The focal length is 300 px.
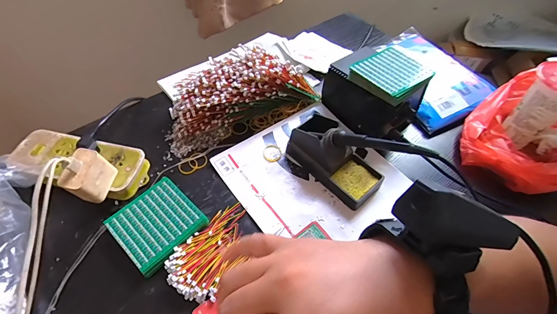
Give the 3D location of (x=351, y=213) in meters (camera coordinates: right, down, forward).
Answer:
(0.110, 0.084, 0.452)

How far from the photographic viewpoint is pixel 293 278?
0.176 m

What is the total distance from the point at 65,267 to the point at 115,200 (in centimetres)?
10.0

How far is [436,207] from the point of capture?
164 mm

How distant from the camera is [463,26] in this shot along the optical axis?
111.4 centimetres

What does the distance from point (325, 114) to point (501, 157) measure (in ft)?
0.956

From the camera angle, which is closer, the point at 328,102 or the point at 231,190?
the point at 231,190

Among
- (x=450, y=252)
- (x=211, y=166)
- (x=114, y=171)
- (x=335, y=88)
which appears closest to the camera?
(x=450, y=252)

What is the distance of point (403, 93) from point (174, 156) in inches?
14.70

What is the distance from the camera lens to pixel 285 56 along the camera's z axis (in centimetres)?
64.4

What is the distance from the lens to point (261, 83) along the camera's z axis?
0.495m

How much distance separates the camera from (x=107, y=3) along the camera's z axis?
85.0cm

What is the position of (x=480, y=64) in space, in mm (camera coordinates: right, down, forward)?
(732, -335, 1081)

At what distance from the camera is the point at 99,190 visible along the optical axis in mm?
400

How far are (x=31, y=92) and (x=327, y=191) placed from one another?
0.926 meters

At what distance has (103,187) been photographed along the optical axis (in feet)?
1.328

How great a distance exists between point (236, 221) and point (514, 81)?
0.561 m

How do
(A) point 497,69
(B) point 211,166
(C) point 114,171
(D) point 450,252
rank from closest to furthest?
1. (D) point 450,252
2. (C) point 114,171
3. (B) point 211,166
4. (A) point 497,69

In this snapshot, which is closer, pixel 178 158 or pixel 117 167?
pixel 117 167

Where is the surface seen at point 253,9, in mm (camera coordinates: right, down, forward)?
(-66, -386, 786)

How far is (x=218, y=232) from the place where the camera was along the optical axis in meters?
0.419

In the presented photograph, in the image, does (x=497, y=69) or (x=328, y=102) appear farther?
(x=497, y=69)

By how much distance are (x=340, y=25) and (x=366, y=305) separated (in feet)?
2.377
